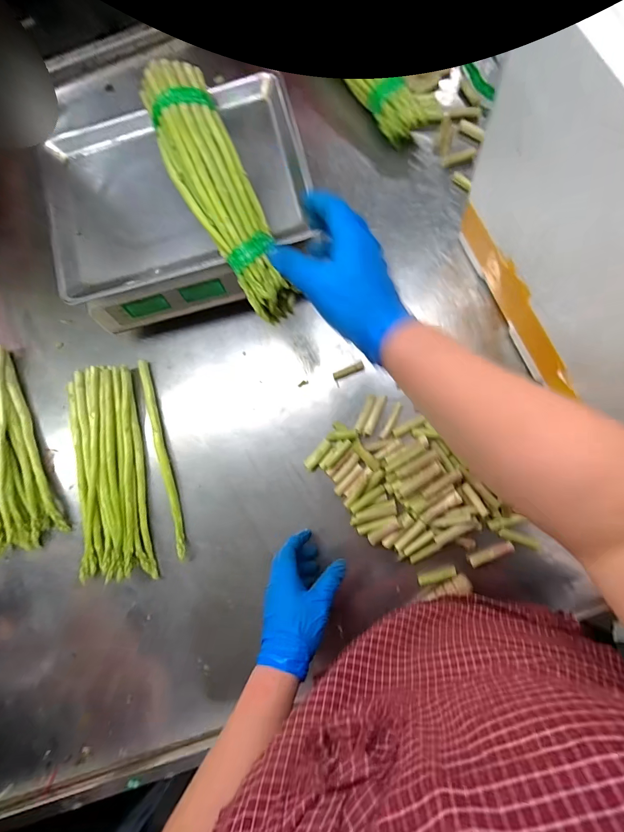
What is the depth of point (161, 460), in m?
0.520
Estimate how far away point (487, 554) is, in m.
0.476
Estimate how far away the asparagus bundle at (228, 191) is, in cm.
40.7
